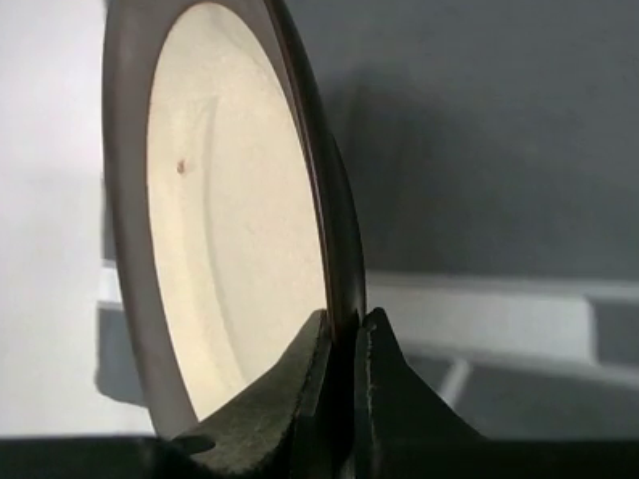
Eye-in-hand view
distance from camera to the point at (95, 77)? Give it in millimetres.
516
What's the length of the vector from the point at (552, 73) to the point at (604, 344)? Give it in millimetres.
106
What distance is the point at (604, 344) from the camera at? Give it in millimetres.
229
